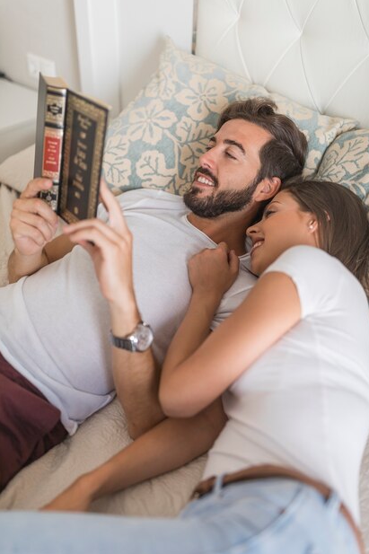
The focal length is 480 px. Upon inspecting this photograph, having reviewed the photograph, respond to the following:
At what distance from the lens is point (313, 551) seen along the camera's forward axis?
0.68 meters

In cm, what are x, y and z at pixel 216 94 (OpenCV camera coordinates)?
(11, -60, 157)

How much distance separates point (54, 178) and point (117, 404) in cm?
56

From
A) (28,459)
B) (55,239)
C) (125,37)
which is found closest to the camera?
(28,459)

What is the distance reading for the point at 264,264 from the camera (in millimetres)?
1092

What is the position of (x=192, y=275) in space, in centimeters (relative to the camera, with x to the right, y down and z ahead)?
(2, 0, 116)

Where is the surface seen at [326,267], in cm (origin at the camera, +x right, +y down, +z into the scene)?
(26, -2, 89)

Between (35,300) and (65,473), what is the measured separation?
0.40 m

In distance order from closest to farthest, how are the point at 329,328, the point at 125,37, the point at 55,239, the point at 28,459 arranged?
the point at 329,328 < the point at 28,459 < the point at 55,239 < the point at 125,37

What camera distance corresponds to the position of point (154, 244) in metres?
1.22

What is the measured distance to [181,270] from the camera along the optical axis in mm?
1180

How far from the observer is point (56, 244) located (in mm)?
1333

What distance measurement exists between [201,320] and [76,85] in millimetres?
1726

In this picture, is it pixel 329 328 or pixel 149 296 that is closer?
pixel 329 328

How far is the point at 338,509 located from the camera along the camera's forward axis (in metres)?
0.72

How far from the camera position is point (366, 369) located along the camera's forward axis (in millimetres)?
880

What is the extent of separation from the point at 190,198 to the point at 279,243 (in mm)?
343

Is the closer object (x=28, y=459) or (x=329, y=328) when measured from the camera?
(x=329, y=328)

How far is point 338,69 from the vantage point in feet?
4.80

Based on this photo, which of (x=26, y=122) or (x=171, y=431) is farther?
(x=26, y=122)

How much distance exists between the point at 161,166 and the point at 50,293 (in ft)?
2.03

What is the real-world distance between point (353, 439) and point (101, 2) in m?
1.89

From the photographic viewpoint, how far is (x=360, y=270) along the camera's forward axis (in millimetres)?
1160
